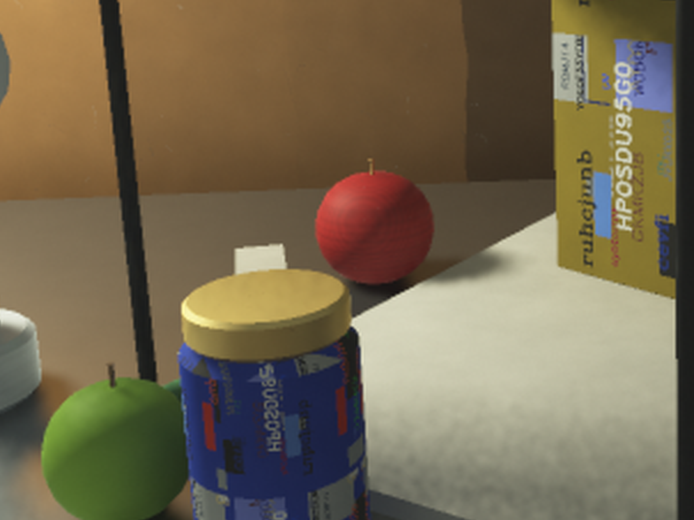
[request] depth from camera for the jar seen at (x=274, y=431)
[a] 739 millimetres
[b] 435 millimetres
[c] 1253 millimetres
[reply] b
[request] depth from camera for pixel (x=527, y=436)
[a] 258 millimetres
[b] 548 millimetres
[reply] b
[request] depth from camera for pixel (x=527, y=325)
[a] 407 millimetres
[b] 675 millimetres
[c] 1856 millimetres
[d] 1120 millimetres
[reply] b
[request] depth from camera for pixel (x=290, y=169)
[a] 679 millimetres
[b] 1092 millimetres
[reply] b
